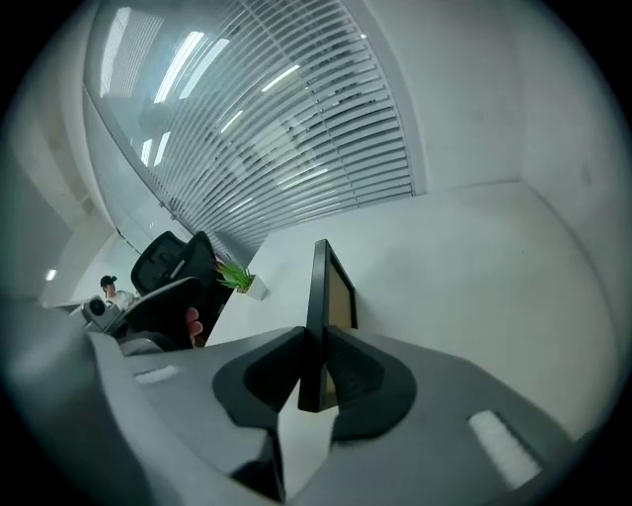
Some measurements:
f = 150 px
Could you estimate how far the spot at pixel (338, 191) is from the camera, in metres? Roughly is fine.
0.39 m

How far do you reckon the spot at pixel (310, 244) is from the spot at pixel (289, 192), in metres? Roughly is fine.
0.19 m

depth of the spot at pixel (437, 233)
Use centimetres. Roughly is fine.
22 cm

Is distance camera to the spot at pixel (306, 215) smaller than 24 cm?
No

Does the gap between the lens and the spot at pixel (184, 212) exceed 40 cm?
Yes

